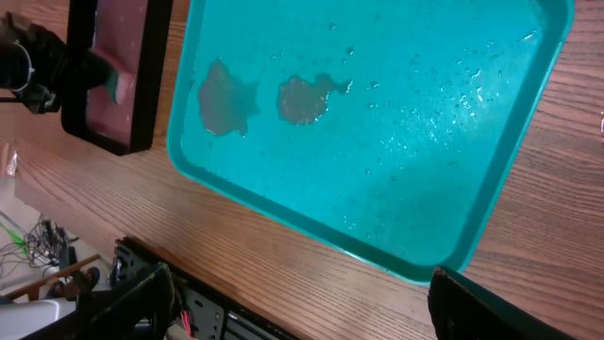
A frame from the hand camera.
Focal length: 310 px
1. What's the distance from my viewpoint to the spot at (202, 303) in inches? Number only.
16.8
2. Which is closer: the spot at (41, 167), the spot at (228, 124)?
spot at (228, 124)
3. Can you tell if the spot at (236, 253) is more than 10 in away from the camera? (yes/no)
Yes
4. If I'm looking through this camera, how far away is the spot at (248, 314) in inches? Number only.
16.4
